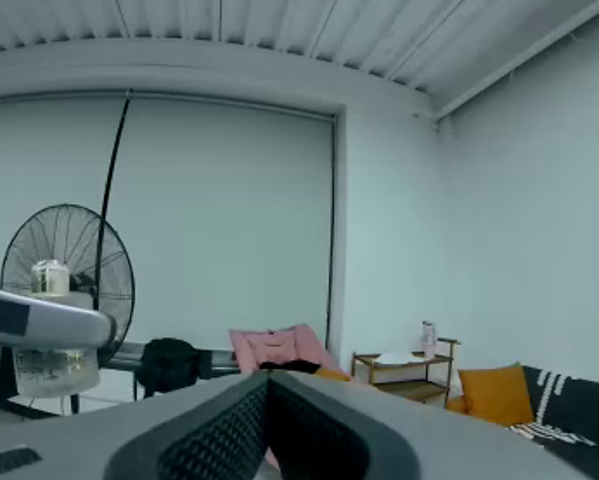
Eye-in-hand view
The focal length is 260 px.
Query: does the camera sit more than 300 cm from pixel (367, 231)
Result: No
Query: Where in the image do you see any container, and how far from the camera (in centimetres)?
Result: (52, 276), 15 cm
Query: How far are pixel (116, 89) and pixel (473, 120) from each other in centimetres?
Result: 316
